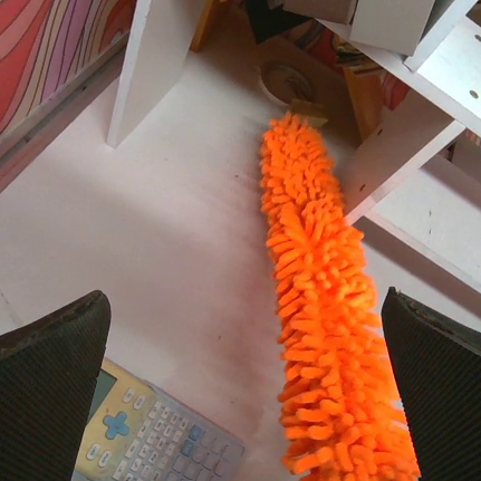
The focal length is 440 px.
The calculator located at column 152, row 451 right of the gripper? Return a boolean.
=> False
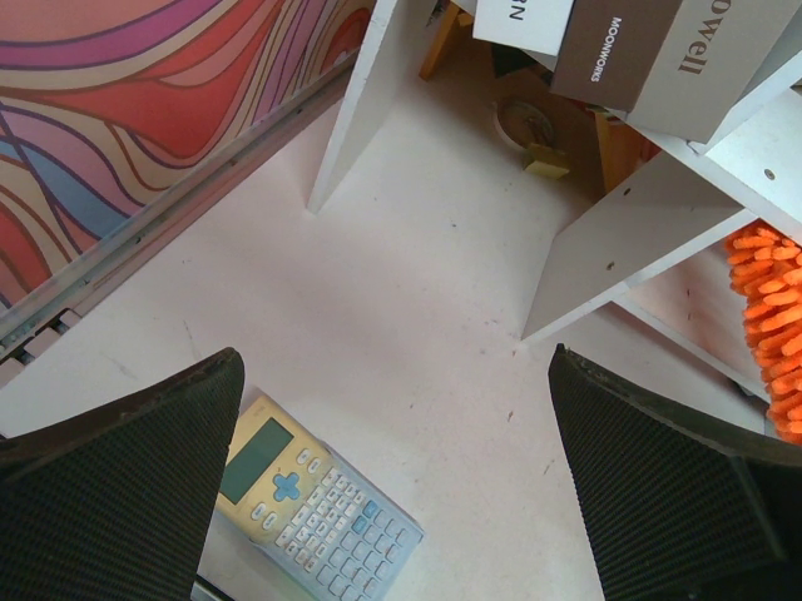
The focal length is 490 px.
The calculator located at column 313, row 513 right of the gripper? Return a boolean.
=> False
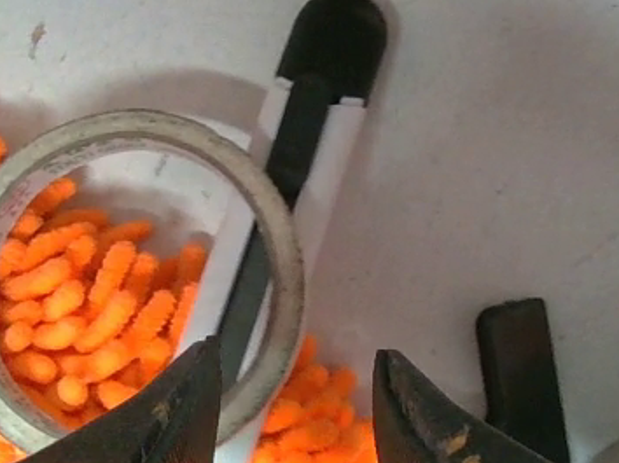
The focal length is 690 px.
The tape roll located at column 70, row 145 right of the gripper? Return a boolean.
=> False
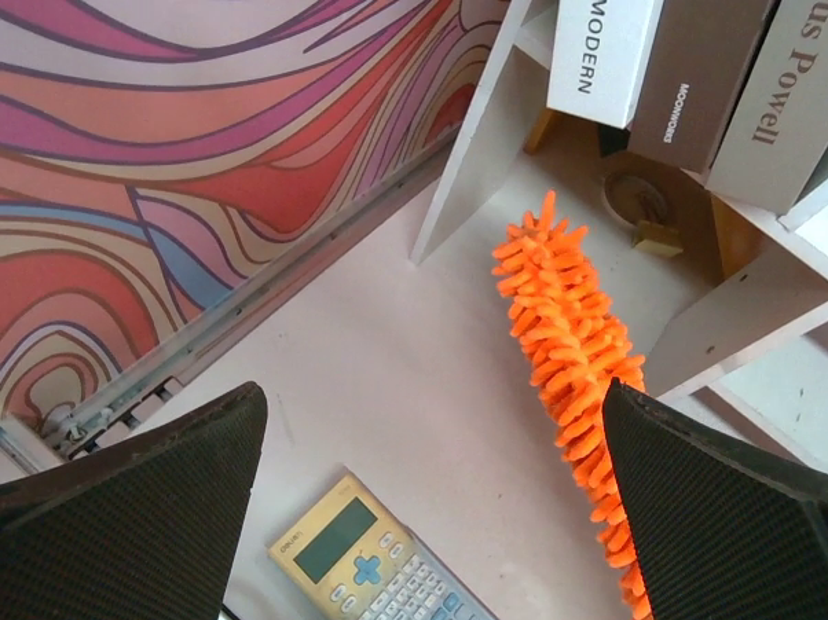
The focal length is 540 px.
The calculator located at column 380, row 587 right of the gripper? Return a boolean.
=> False
